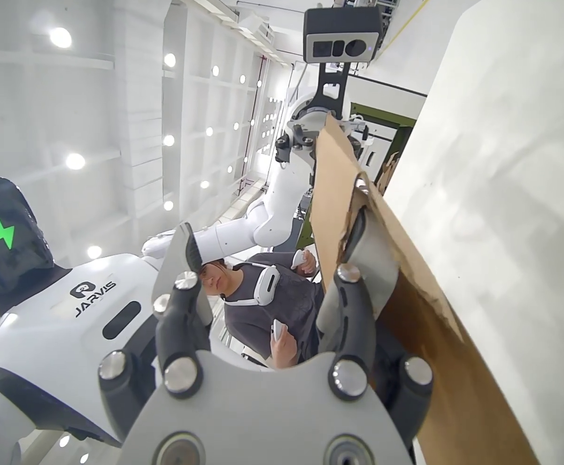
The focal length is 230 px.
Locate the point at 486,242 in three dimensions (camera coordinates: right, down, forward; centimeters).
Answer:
(24.2, 1.3, 25.9)

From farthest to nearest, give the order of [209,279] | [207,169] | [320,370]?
1. [207,169]
2. [209,279]
3. [320,370]

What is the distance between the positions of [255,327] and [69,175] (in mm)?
4700

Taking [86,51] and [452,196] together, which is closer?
[452,196]

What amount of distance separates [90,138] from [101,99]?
704mm

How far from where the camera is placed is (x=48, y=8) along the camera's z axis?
2316 millimetres

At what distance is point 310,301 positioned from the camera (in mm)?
936

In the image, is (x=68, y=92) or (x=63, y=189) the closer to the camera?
(x=68, y=92)

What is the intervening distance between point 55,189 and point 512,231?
5208 mm

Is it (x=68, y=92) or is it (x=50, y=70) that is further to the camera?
(x=68, y=92)

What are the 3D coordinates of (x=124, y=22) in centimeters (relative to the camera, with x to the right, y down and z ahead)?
(-260.5, -346.1, 313.2)

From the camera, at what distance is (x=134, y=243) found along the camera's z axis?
4897 mm

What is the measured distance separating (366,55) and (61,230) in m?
5.320

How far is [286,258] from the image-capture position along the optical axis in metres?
1.067

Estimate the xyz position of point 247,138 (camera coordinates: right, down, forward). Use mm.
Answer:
(-1212, -3199, 7374)

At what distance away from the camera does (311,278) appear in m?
1.044

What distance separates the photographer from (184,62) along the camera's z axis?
4.417m

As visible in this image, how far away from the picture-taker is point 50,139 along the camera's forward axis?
310.7 cm

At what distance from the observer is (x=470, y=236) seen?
28.7 cm

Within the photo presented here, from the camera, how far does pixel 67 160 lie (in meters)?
3.436

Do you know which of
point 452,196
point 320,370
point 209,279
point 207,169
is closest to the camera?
point 320,370

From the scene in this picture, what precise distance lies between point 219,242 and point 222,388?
21.26 inches

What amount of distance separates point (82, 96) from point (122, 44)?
1.113 metres
